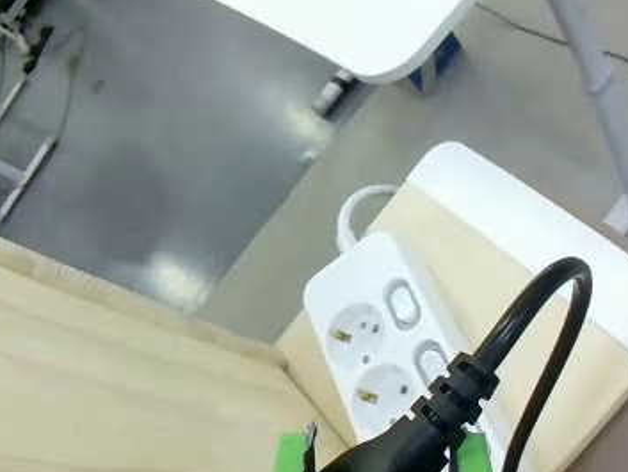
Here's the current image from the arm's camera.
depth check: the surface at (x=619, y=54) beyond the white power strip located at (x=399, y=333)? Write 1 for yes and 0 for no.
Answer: 1
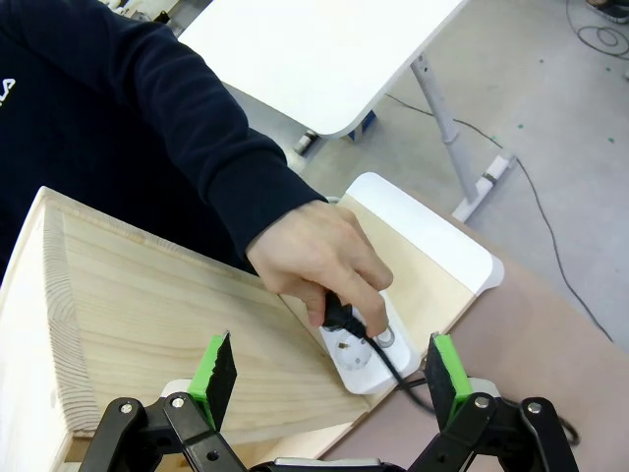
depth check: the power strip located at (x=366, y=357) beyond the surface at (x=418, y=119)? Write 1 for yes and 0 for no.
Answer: 0
